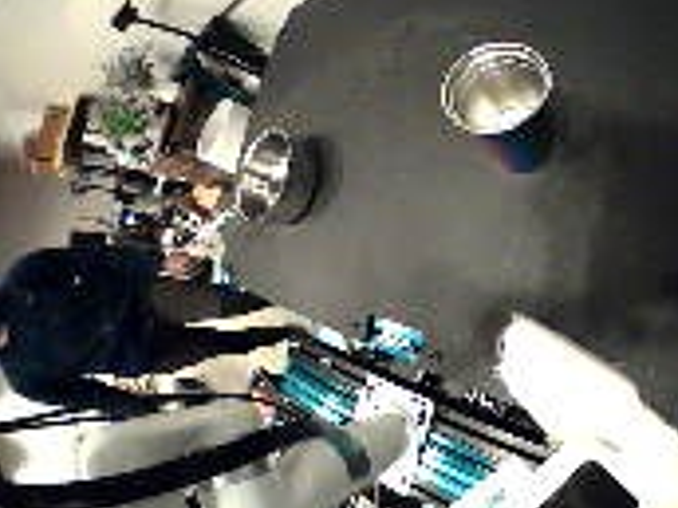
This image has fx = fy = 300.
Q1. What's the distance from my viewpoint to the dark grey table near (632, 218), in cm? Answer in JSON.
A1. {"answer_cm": 22.6}

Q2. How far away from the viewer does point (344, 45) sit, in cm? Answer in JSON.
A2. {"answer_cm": 61.3}

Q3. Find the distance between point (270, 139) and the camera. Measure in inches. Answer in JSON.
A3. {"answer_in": 23.7}

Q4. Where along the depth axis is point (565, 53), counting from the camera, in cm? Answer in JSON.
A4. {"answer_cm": 29.2}

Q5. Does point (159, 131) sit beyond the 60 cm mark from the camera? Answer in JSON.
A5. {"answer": true}

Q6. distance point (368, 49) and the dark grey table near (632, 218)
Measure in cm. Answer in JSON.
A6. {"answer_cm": 55.1}

